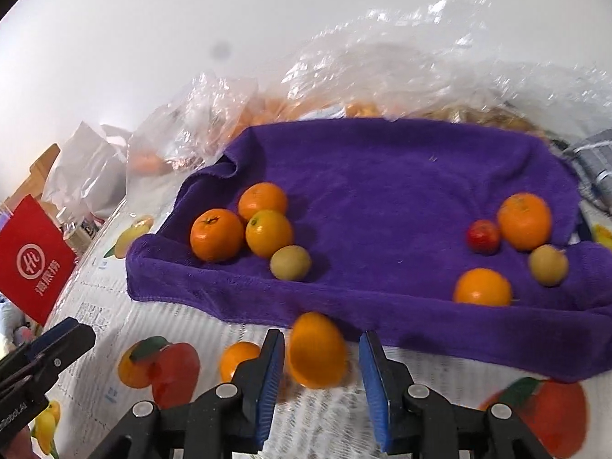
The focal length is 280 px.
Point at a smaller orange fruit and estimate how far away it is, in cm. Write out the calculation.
Position in the image: (270, 233)
Edge pixels: (248, 244), (287, 220)
Size in the image = sqrt((287 - 248)^2 + (244 - 220)^2) = 46 px
Actual size: about 3.1 cm
Distance = focal length * actual size / size in the image = 280 * 3.1 / 46 = 18.9 cm
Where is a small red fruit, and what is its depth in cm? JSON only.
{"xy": [482, 235], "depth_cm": 16.0}
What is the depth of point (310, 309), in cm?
14.5
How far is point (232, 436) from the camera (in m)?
0.062
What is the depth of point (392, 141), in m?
0.253
